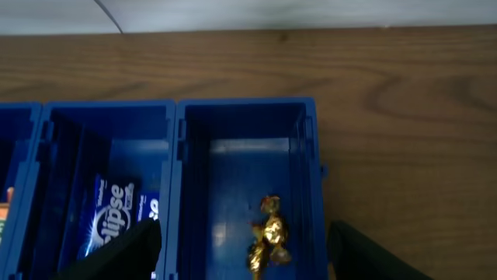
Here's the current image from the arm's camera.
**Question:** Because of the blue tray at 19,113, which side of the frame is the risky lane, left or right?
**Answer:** left

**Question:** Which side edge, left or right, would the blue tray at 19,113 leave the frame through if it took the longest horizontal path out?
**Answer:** right

